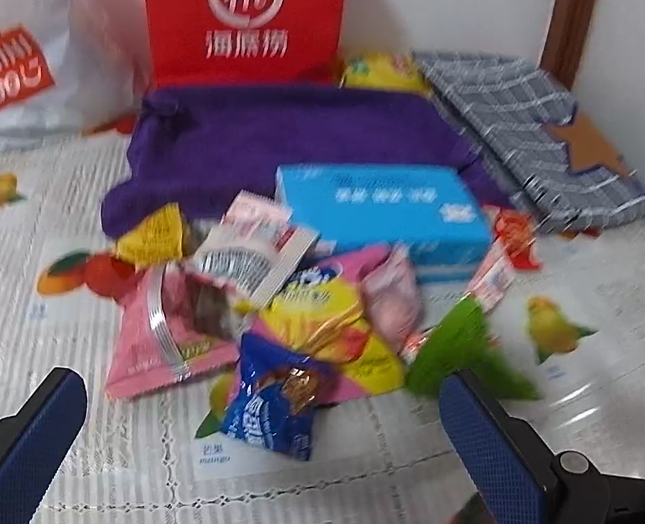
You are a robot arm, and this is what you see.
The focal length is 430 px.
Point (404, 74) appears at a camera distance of 549 mm.
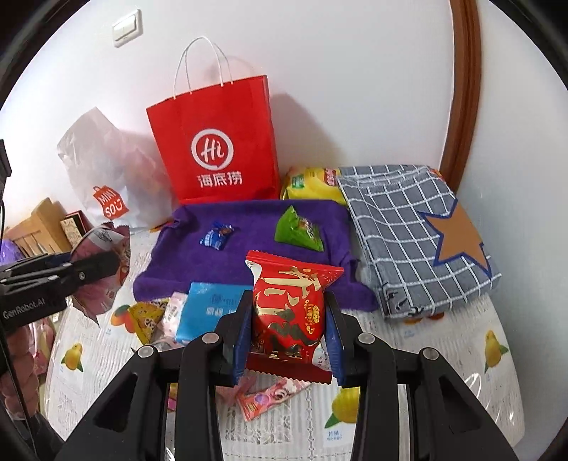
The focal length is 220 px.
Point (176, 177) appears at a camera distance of 400 mm.
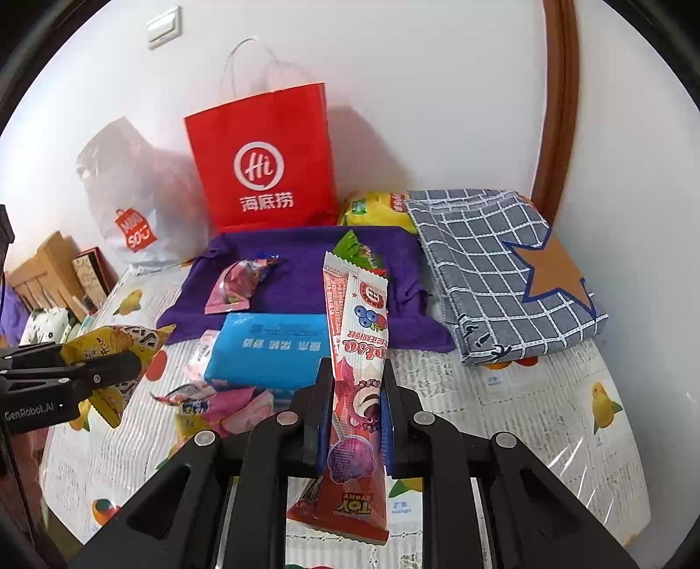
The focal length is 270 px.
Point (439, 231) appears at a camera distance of 380 mm.
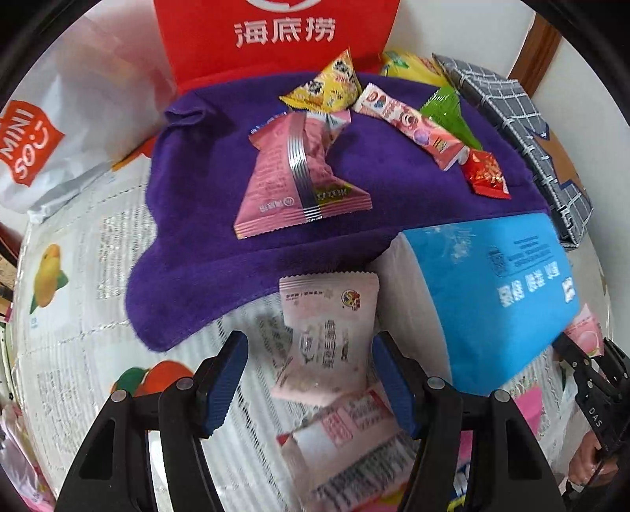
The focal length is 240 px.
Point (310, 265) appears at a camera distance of 124 mm.
